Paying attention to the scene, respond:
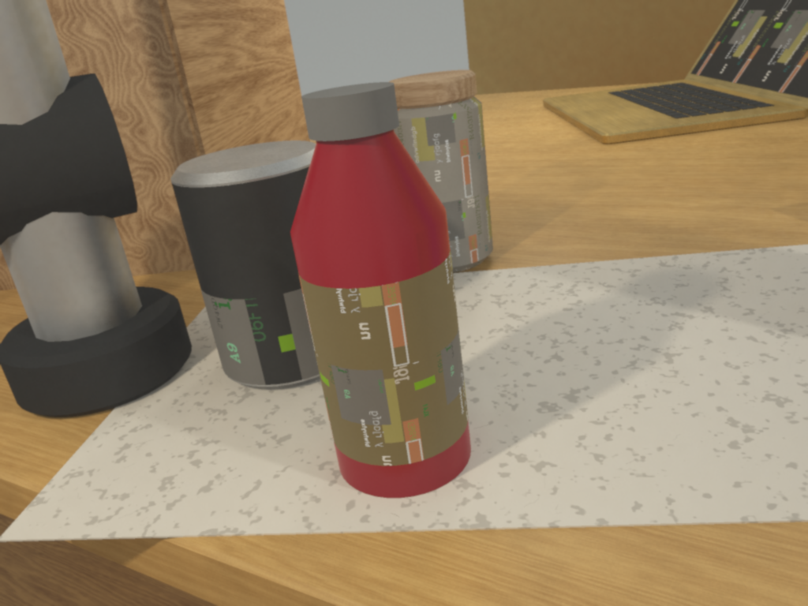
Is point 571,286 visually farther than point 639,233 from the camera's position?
No

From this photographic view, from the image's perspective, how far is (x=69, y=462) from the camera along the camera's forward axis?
0.29 m

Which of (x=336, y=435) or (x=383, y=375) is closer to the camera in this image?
(x=383, y=375)

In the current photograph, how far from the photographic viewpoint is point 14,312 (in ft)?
1.59

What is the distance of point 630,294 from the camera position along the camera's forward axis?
0.38 meters

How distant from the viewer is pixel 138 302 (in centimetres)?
35.7

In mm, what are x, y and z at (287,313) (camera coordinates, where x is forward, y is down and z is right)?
(310, 5, -55)

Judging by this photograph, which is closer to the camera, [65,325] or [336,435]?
[336,435]

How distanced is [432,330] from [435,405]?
0.03 meters

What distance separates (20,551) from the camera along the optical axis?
1.50 m

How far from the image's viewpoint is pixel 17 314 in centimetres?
47.9

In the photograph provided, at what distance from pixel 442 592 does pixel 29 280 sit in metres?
0.25

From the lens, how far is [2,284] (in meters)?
0.53

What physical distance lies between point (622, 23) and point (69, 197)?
4383mm

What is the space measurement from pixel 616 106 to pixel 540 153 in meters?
0.21

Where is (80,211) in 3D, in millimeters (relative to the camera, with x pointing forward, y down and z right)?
(315, -44, -155)

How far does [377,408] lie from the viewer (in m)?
0.23
